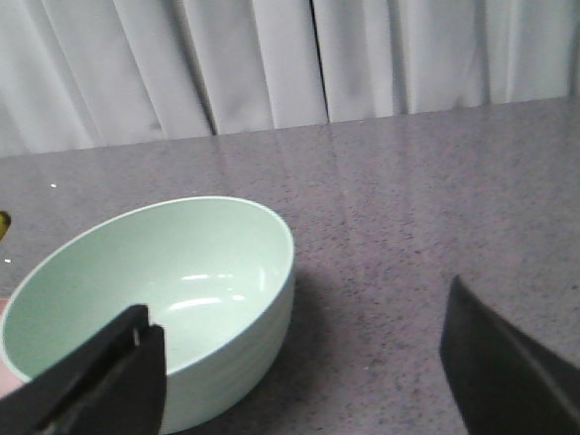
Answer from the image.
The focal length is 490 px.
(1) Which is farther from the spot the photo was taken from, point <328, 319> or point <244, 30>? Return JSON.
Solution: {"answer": "point <244, 30>"}
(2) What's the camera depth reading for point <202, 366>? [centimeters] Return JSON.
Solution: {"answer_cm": 26.1}
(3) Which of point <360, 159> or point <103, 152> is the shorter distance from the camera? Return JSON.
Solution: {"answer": "point <360, 159>"}
